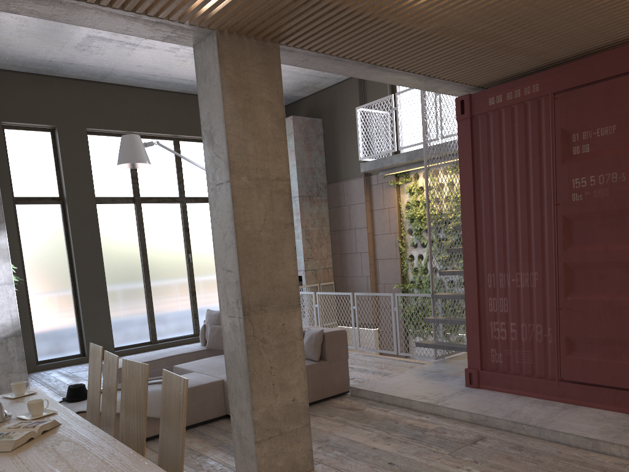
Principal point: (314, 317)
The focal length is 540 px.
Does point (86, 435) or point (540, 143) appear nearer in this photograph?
point (86, 435)

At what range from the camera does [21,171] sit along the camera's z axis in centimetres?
937

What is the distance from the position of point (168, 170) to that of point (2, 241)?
14.5ft

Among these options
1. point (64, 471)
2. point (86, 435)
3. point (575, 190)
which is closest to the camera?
point (64, 471)

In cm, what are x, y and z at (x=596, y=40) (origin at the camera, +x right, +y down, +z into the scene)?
(230, -226, 439)

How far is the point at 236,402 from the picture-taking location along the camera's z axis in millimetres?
4105

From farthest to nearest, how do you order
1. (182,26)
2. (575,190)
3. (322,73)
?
(322,73), (575,190), (182,26)

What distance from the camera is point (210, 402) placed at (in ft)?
18.8

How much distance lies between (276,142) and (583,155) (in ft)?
9.03

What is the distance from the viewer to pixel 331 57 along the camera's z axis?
4295mm

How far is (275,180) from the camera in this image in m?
3.97

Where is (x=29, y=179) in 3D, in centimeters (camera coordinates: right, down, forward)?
(-500, -242, 947)

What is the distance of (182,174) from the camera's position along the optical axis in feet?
36.8

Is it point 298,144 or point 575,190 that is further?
point 298,144

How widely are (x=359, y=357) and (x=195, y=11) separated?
600cm

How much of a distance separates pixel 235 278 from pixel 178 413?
1.43m

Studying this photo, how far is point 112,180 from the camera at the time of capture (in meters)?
10.4

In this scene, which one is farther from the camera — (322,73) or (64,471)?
(322,73)

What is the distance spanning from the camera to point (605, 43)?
4482mm

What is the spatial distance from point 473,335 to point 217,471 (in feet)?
10.1

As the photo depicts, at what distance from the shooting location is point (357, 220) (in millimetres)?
11230

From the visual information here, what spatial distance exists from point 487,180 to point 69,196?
7.51 metres

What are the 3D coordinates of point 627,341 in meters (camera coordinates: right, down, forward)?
(2.70, 0.21, 4.65)
